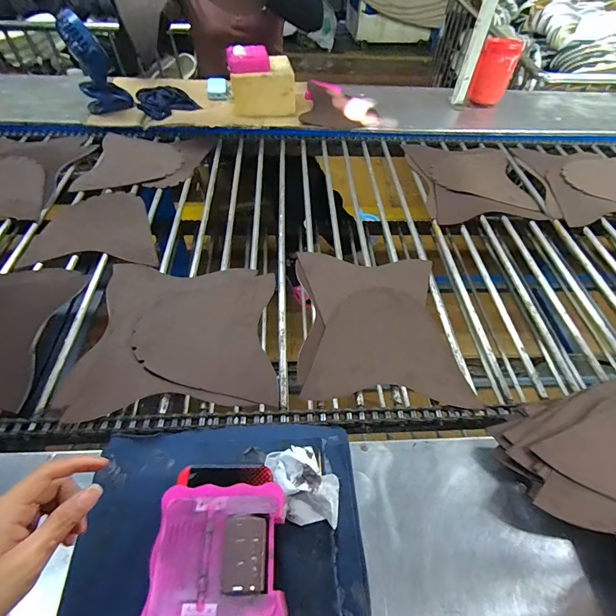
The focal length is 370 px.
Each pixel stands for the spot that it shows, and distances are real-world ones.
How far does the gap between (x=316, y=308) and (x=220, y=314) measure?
0.169 m

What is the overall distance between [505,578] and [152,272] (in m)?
0.668

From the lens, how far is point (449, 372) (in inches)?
23.32

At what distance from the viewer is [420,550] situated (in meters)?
0.426

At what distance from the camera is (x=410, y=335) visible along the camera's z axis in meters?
0.639

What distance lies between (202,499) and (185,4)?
4.636 ft

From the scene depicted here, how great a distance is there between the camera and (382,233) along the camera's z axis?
81.4 centimetres

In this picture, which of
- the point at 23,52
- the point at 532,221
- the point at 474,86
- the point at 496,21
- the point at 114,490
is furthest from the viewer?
the point at 496,21

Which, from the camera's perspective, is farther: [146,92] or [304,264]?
[146,92]

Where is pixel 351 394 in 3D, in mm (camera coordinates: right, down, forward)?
(67, 131, 568)

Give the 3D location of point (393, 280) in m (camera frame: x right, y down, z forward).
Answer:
(0.163, -0.052, 0.710)

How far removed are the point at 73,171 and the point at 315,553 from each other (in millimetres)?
950

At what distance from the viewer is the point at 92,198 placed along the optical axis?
83.5cm

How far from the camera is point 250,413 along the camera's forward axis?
540 mm

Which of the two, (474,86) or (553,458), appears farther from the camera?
(474,86)

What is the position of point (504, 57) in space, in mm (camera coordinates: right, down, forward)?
(574, -733, 1092)

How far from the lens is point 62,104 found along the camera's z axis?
1.127 meters

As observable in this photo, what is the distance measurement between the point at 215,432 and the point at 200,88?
3.664 feet

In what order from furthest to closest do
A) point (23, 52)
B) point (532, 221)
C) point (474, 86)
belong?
point (23, 52), point (474, 86), point (532, 221)

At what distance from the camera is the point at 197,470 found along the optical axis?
379 millimetres

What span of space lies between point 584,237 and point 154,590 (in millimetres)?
992

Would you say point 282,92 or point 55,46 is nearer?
point 282,92

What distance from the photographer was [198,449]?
478 millimetres
